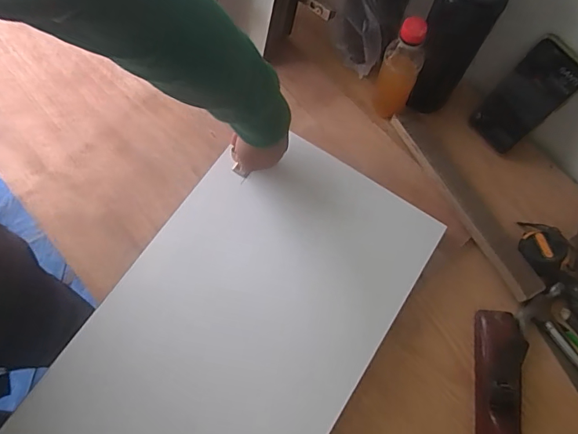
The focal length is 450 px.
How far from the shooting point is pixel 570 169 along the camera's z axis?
658mm

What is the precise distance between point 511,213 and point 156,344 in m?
0.511

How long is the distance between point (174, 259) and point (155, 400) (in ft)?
0.568

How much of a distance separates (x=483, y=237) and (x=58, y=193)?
0.589m

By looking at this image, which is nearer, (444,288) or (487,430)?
(487,430)

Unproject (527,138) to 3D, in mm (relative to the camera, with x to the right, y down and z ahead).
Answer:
(363, -118, 665)

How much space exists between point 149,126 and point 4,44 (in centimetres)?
26.9

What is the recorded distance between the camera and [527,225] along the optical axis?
61.9 centimetres

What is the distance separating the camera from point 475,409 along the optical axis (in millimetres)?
548

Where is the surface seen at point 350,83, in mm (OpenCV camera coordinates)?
(98, -211, 706)

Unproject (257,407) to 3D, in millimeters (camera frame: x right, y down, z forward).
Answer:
(-38, 229, 543)

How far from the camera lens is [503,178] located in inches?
25.34

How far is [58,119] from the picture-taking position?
667 mm

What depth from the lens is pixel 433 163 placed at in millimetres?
647

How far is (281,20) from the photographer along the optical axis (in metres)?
0.700

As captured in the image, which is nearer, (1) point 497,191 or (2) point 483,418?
(2) point 483,418

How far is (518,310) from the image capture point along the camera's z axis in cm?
58.1

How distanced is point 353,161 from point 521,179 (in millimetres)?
248

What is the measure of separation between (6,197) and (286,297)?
16.07 inches

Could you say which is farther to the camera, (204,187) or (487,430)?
(204,187)

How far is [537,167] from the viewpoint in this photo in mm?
660
